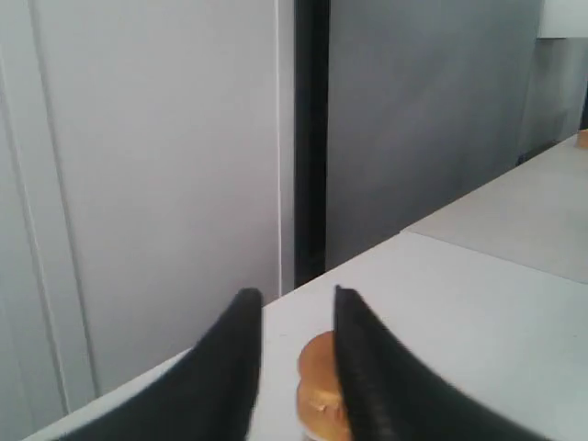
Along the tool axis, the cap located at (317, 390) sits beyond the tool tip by 52 millimeters.
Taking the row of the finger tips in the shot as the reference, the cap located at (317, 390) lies below it.
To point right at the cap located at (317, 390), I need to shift 9 millimeters right and 72 millimeters down.
